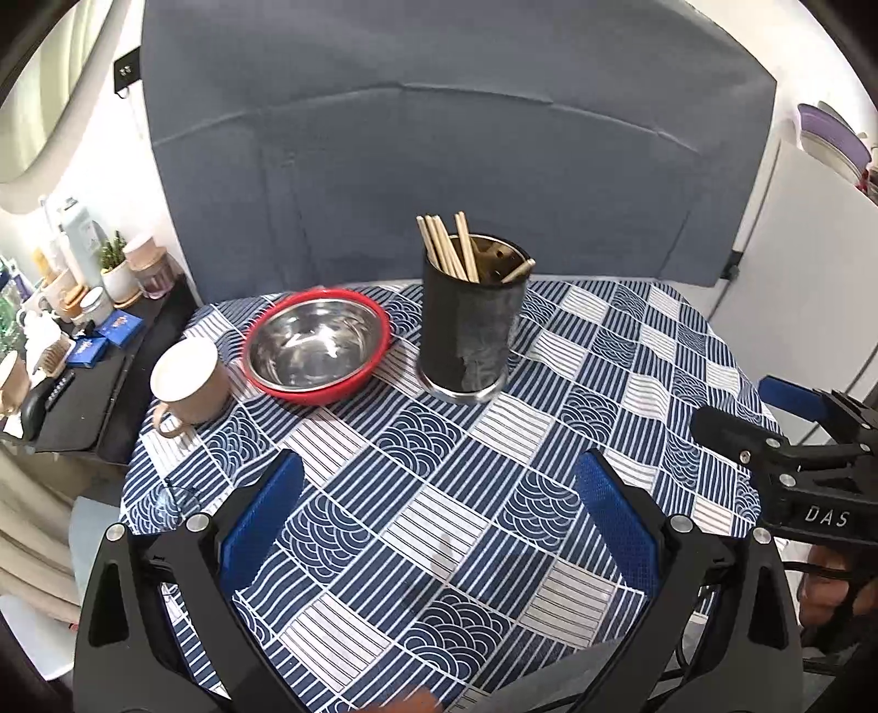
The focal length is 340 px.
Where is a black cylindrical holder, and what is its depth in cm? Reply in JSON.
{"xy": [467, 320], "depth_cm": 30.5}
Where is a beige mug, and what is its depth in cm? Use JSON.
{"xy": [190, 379], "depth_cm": 30.2}
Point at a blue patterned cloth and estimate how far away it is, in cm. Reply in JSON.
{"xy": [440, 555], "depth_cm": 26.7}
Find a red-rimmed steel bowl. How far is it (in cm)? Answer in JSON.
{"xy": [315, 347], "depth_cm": 41.1}
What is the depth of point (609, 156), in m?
0.41
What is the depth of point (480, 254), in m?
0.36
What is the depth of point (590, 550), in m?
0.27
